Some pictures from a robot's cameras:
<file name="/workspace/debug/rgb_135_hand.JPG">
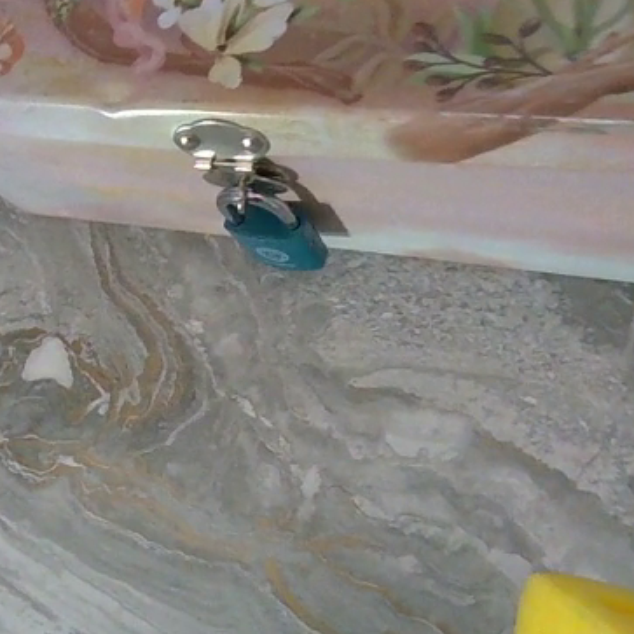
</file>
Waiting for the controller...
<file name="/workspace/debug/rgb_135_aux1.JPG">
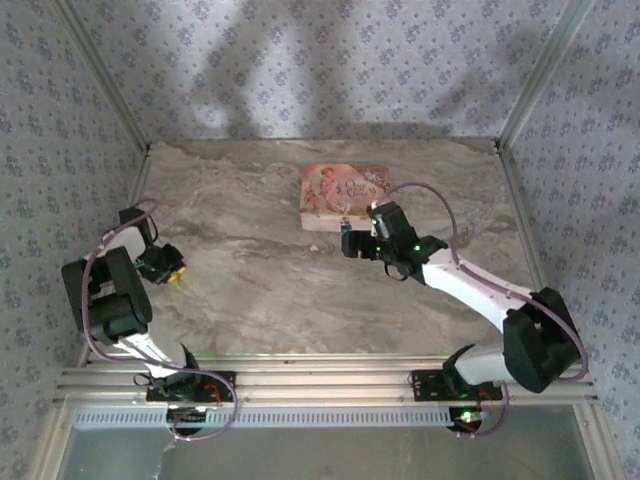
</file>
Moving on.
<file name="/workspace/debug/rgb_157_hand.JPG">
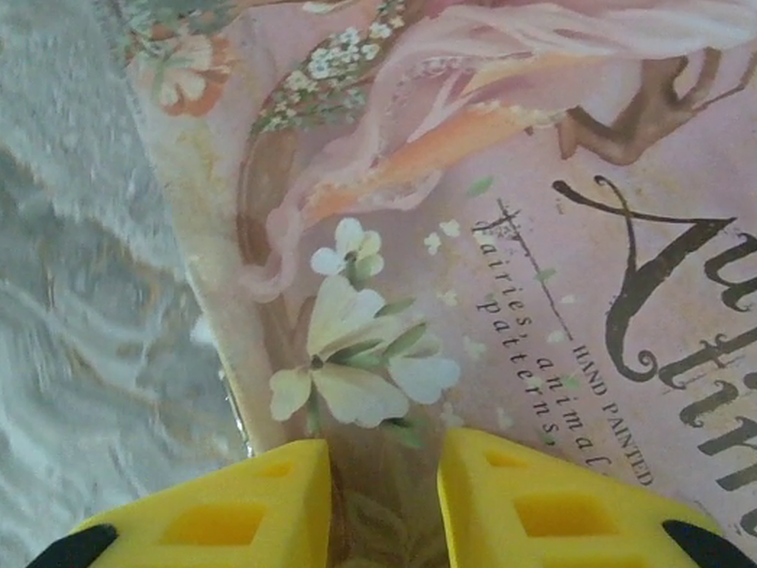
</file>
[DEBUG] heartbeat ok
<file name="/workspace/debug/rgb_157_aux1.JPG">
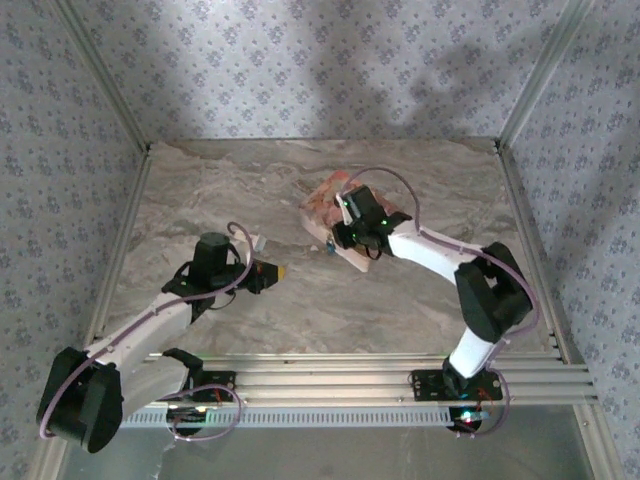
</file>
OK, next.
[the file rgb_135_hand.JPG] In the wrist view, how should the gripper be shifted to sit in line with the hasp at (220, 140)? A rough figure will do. 3 millimetres left / 48 millimetres up.
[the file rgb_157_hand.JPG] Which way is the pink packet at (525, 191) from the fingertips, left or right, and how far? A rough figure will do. 25 millimetres right.
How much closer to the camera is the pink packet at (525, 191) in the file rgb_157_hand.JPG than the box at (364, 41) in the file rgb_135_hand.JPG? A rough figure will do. 40 millimetres.
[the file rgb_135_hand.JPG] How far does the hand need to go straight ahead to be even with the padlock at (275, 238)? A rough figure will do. 116 millimetres.
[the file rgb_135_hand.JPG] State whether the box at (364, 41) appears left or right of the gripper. Right.
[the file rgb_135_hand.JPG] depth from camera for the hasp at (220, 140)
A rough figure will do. 158 millimetres.
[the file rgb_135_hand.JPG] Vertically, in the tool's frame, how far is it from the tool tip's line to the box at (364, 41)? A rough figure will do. 69 millimetres up.
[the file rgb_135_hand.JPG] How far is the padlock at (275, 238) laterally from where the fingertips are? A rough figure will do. 12 millimetres right.
